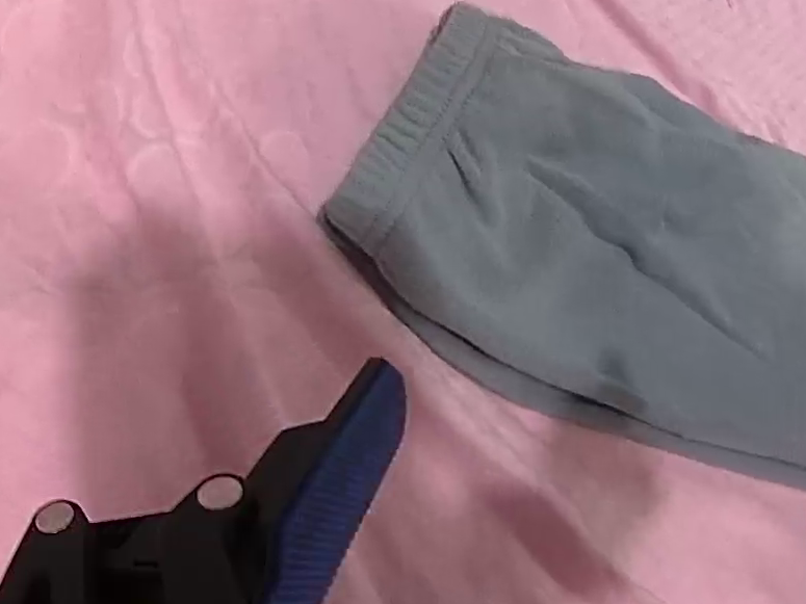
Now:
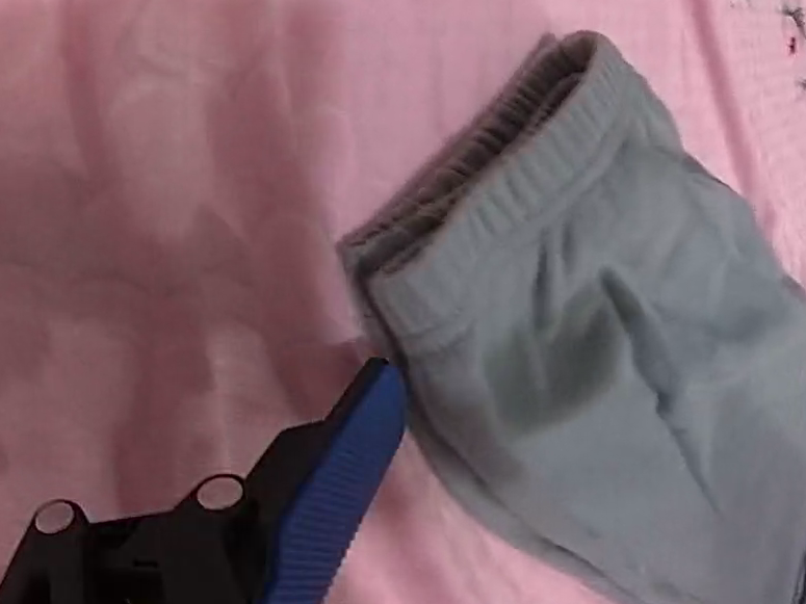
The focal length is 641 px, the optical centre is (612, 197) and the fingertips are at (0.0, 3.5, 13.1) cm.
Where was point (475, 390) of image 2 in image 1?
[440, 271]
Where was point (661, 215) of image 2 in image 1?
[540, 99]
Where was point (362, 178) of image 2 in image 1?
[319, 166]
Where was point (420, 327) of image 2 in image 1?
[365, 226]
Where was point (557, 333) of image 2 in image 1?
[506, 219]
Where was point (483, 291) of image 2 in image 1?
[412, 192]
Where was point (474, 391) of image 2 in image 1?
[440, 272]
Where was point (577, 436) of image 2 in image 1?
[551, 294]
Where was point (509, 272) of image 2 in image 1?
[432, 179]
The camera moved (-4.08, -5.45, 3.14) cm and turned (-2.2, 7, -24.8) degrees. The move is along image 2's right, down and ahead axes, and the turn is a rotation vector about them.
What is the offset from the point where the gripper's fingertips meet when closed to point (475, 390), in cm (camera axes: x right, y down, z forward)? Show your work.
Same point in image 1: (440, 271)
Lens distortion: small
With the camera's turn undone = (440, 271) rotated by (2.2, -7, 24.8) degrees = (345, 150)
Parallax in y = 150 − 390 = -240 px
Pixels from centre = 150 − 197 = -47 px
Depth = (focal length × move down − pixels from centre × move ahead) ÷ parallax = (641 × (-5.45) − (-47) × 3.14) ÷ (-240) = (-3493.45 − (-147.58)) ÷ (-240) = -3345.87 ÷ (-240) = 13.9 cm
Right of the camera ≈ -3.1 cm
Down from the camera ≈ 4.4 cm
From the fingertips = (right, down, depth) − fingertips = (-3.1, 4.4, 13.9) − (0.0, 3.5, 13.1) = (-3.1, 0.9, 0.8) cm
Between the fingers? maybe
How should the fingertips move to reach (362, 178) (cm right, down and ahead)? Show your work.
Same point in image 1: (319, 166)
Lens distortion: too large to triangulate
Estimated depth ≈ 14.0 cm
Right of the camera ≈ -5.8 cm
Down from the camera ≈ -0.4 cm
From the fingertips = (right, down, depth) − fingertips = (-5.8, -0.4, 14.0) − (0.0, 3.5, 13.1) = (-5.8, -3.9, 0.9) cm
Between the fingers? no
